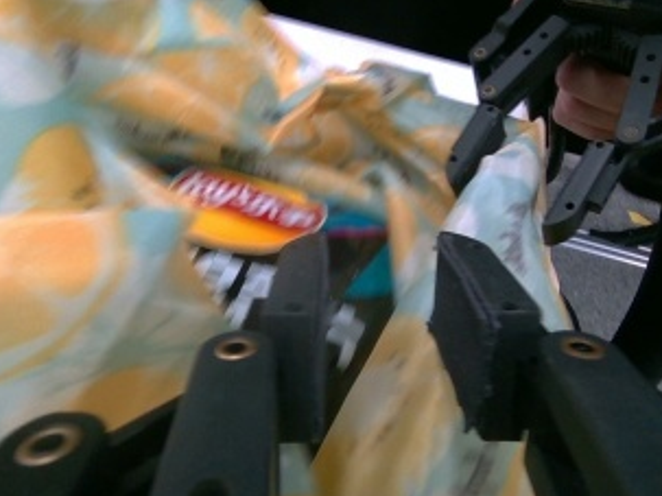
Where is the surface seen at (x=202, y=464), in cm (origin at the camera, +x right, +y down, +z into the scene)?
(-1.3, 2.2, 4.7)

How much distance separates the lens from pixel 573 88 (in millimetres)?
227

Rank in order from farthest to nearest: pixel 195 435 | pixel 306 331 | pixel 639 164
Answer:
pixel 639 164 → pixel 306 331 → pixel 195 435

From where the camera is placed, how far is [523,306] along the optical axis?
74mm

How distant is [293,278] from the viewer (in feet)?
0.273

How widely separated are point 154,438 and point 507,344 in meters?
0.052

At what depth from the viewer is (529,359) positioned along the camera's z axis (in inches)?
2.87

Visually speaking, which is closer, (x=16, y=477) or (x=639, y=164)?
(x=16, y=477)

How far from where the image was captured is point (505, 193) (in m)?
0.157

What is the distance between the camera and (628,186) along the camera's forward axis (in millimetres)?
318

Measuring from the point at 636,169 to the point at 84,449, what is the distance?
356mm

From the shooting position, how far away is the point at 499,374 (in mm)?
75

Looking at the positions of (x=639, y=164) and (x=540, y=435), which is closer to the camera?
(x=540, y=435)

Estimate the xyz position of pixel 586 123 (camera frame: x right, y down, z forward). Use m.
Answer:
(0.129, -0.063, 0.236)

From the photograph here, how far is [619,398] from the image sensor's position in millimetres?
58

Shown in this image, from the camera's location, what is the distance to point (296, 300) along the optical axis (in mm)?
76

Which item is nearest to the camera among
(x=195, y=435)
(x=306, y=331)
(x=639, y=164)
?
(x=195, y=435)

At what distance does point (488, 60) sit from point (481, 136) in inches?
1.91

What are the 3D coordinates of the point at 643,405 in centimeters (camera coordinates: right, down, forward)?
(3.8, 1.9, 5.7)

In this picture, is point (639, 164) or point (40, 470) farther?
point (639, 164)

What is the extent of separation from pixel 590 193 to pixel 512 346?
0.426 ft

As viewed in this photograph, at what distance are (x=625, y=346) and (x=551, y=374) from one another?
1.526 ft
